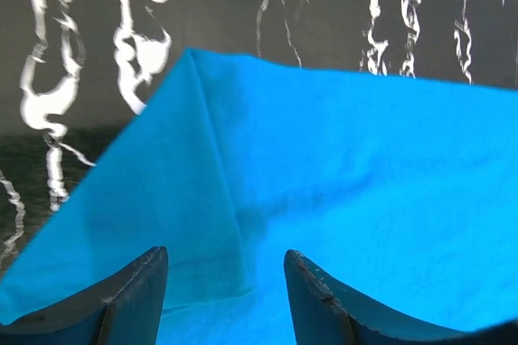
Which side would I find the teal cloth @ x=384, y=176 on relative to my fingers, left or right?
right
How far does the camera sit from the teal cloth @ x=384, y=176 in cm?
18.9
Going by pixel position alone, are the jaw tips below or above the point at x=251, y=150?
below
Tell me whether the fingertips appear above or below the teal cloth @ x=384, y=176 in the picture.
below
